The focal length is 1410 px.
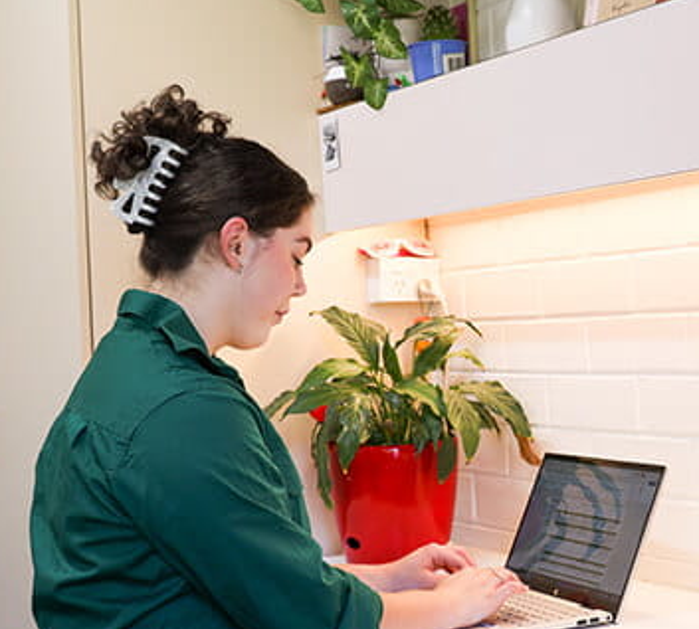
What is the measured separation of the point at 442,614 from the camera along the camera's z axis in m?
1.84

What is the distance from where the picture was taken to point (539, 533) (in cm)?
217

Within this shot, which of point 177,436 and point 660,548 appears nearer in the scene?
point 177,436

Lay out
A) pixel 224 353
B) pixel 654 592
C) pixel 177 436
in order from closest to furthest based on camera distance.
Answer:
pixel 177 436 < pixel 654 592 < pixel 224 353

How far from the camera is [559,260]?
244cm

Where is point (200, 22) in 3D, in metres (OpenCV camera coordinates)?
(-0.26, -0.52, 2.58)

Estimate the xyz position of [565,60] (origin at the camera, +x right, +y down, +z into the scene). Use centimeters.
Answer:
(30, -35, 195)

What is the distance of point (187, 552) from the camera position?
1.65m

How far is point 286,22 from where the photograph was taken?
266 centimetres

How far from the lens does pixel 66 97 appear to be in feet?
8.19

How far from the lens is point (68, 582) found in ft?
5.66

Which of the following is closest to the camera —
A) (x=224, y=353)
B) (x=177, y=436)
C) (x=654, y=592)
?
(x=177, y=436)

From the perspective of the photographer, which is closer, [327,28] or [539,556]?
[539,556]

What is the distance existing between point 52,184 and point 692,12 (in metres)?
1.27

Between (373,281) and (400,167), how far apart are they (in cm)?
41

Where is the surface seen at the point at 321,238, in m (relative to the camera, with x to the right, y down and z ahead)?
(-0.05, -0.14, 2.64)

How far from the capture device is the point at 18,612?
9.16 ft

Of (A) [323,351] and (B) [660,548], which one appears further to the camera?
(A) [323,351]

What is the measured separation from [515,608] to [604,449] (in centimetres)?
43

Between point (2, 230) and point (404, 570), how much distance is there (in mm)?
1173

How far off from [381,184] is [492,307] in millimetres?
376

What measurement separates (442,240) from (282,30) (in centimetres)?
50

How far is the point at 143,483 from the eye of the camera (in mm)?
1662
